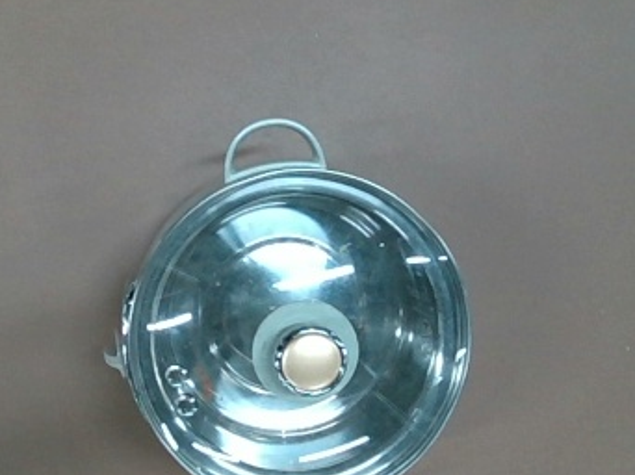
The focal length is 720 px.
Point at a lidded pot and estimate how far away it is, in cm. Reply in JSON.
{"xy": [299, 353], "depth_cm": 45.0}
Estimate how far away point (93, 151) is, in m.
0.610
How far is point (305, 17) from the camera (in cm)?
61.0
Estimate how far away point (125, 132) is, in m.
0.610
